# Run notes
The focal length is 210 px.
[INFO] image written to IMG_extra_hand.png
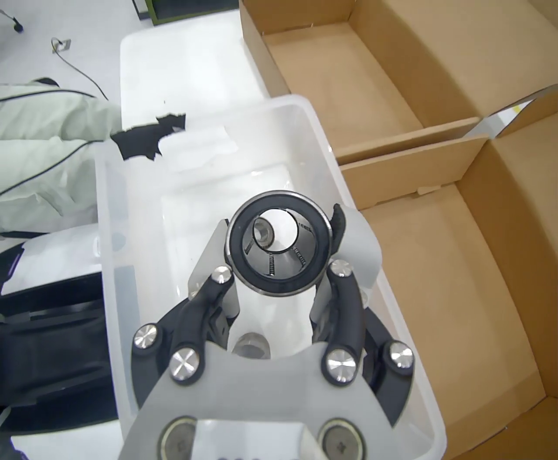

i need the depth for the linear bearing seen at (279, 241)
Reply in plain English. The linear bearing seen at (279, 241) has a depth from the camera of 9.7 in.
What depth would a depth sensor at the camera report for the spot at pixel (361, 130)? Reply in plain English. The camera sees the spot at pixel (361, 130) at a depth of 11.6 in.
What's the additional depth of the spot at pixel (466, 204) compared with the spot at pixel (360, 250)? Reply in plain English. The depth offset of the spot at pixel (466, 204) relative to the spot at pixel (360, 250) is 6.5 in.
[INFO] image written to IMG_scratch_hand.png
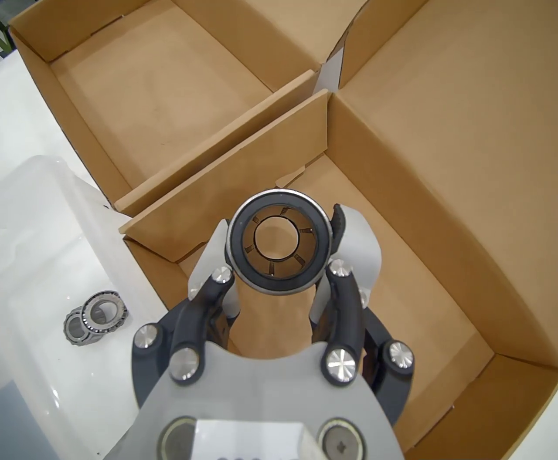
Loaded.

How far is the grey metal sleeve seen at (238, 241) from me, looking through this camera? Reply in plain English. The grey metal sleeve seen at (238, 241) appears at a camera distance of 4.2 in.
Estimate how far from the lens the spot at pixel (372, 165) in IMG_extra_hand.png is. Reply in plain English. The spot at pixel (372, 165) in IMG_extra_hand.png has a depth from the camera of 8.0 in.
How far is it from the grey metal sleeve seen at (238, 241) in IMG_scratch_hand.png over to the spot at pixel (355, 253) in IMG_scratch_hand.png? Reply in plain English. As the crow flies, the grey metal sleeve seen at (238, 241) in IMG_scratch_hand.png to the spot at pixel (355, 253) in IMG_scratch_hand.png is 2.2 in.
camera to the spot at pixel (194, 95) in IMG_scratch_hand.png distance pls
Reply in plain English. The distance between the lens and the spot at pixel (194, 95) in IMG_scratch_hand.png is 9.8 in.
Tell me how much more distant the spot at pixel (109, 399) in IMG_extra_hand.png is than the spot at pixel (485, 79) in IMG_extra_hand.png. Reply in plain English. Along the optical axis, the spot at pixel (109, 399) in IMG_extra_hand.png is offset behind the spot at pixel (485, 79) in IMG_extra_hand.png by 7.4 in.
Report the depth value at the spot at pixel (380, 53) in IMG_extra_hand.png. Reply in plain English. The spot at pixel (380, 53) in IMG_extra_hand.png sits 12.8 in from the camera.
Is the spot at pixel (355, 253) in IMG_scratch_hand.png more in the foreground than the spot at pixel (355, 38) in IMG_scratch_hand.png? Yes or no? Yes.
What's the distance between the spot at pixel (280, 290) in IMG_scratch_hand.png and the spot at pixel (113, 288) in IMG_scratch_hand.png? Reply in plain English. The 3D distance between the spot at pixel (280, 290) in IMG_scratch_hand.png and the spot at pixel (113, 288) in IMG_scratch_hand.png comes to 7.9 in.
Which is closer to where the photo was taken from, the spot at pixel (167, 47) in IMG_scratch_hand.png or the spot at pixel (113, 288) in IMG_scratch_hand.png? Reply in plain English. Between the spot at pixel (167, 47) in IMG_scratch_hand.png and the spot at pixel (113, 288) in IMG_scratch_hand.png, the one that comes first in depth is the spot at pixel (113, 288) in IMG_scratch_hand.png.
